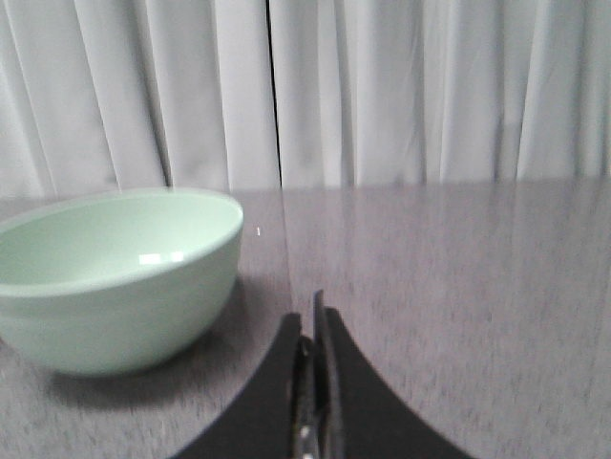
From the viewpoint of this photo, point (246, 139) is 30.5 inches away.
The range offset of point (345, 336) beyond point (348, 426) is 1.2 inches.
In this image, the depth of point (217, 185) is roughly 32.2 inches.
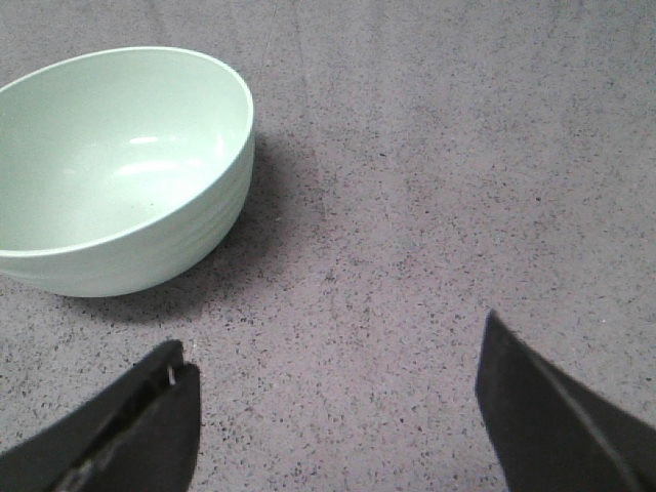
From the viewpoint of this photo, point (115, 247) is 9.9 inches away.
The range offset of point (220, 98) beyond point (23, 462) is 11.2 inches.
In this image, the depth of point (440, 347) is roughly 11.8 inches.
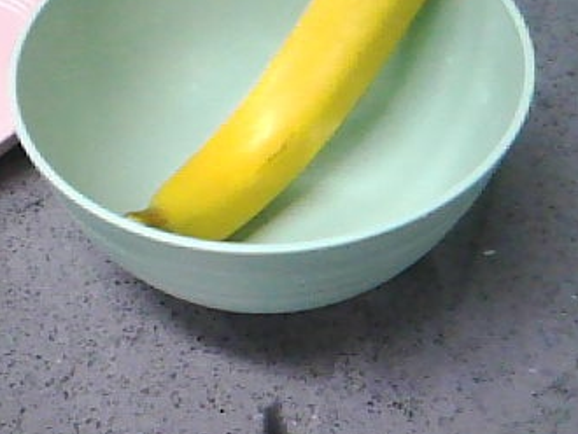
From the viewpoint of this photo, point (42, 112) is 13.3 inches away.
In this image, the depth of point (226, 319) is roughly 14.6 inches.
